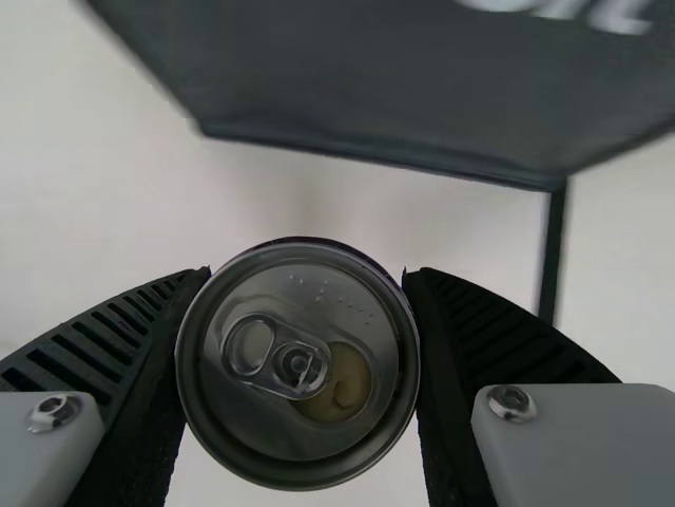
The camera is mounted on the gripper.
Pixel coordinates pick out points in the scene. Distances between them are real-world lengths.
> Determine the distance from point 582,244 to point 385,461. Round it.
23 cm
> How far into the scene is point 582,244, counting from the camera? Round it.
33 cm
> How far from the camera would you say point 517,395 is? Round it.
7 cm
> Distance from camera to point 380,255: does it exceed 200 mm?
yep
